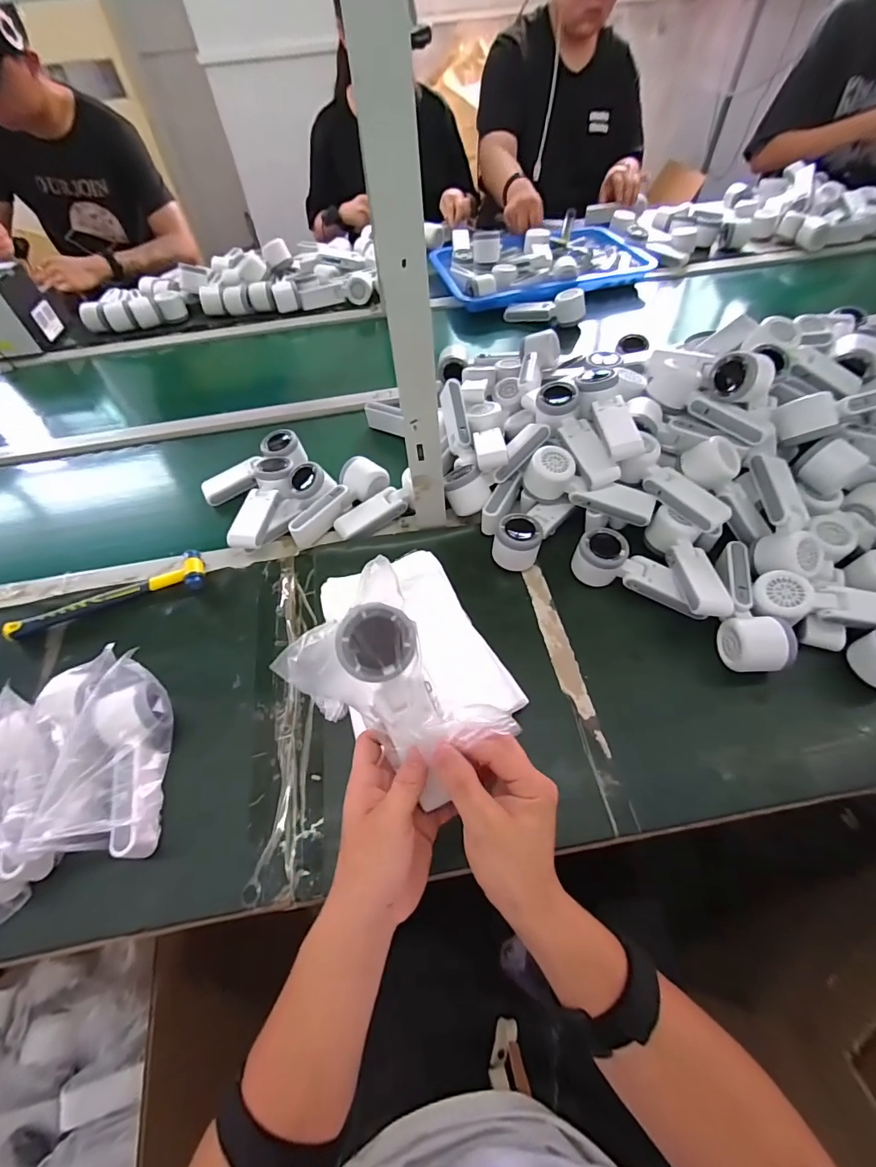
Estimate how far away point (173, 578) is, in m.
0.596
